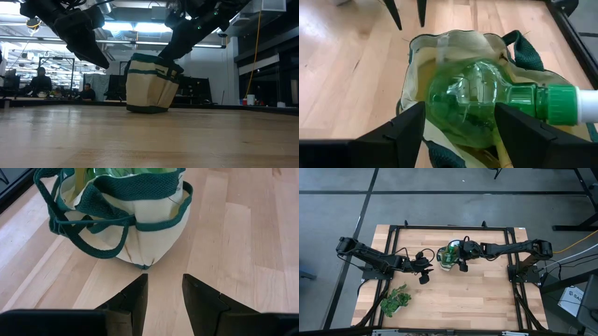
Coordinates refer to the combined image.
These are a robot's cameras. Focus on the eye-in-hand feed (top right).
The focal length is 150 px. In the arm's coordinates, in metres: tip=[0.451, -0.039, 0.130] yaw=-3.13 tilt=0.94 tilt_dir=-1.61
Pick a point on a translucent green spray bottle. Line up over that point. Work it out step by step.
Translucent green spray bottle: pixel (467, 102)
Going straight down, the gripper lands at: (458, 118)
Gap right in the picture ≈ 0.007 m
Gap up in the picture ≈ 0.010 m
Picture right, in the arm's axes = (cos(yaw), sin(yaw)) = (cos(-3.13), sin(-3.13)) = (-1.000, -0.012)
Picture up, in the arm's axes = (-sin(yaw), cos(yaw)) = (0.012, -1.000)
Move = gap right × picture right + gap up × picture up = 0.007 × (-1.000, -0.012) + 0.010 × (0.012, -1.000) = (-0.007, -0.010) m
Goal = tip + move = (0.451, -0.039) + (-0.007, -0.010) = (0.444, -0.049) m
Length of the move = √((-0.007)² + (-0.010)²) = 0.012 m
Lined up to begin with (within 0.02 m)? 0.012 < 0.02, so yes
